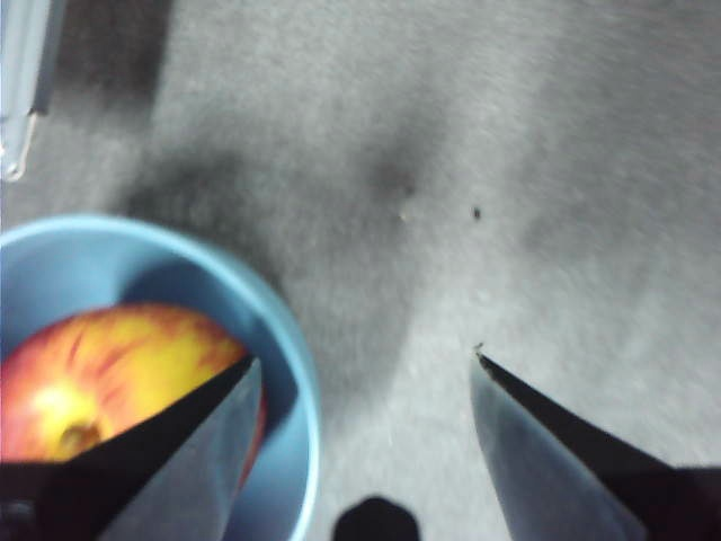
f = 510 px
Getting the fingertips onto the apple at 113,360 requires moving 2.6 inches to the left, 0.1 inches up and 0.0 inches back.
